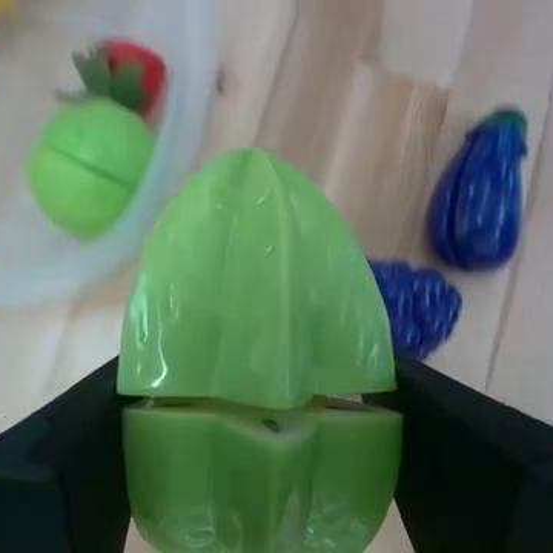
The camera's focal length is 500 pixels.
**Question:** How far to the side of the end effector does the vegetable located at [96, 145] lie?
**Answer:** Around 2.0 inches left.

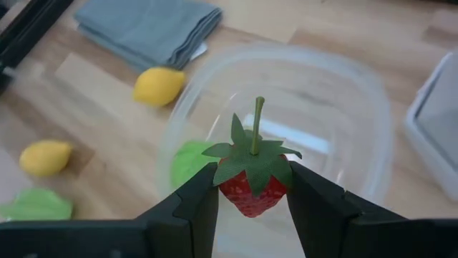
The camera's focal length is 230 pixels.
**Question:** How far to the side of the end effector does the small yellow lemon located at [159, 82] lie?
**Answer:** Around 3.4 inches left.

